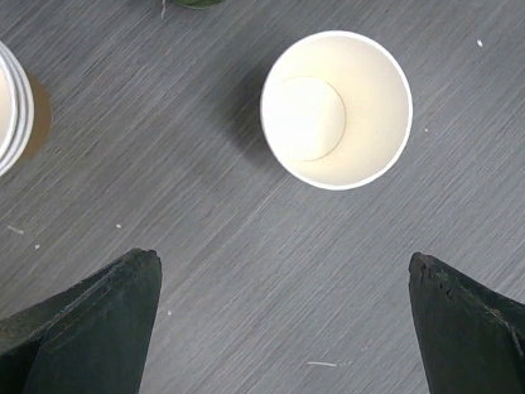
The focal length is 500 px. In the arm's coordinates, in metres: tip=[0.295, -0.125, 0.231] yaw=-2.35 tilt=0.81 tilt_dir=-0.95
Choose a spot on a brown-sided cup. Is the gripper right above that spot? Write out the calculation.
Brown-sided cup: at (337, 109)
Going straight down, the gripper lands at: (234, 201)
Offset right in the picture ≈ 0.075 m
Offset up in the picture ≈ 0.067 m
Picture right, in the arm's axes = (cos(yaw), sin(yaw)) = (cos(-2.35), sin(-2.35)) = (-0.703, -0.711)
Picture up, in the arm's axes = (-sin(yaw), cos(yaw)) = (0.711, -0.703)
Move = offset right · picture right + offset up · picture up = 0.075 · (-0.703, -0.711) + 0.067 · (0.711, -0.703) = (-0.005, -0.100) m
New position = tip + move = (0.295, -0.125) + (-0.005, -0.100) = (0.290, -0.225) m
Length of the move = √((-0.005)² + (-0.100)²) = 0.100 m
Lined up (within 0.02 m)? 0.100 ≥ 0.02, so no
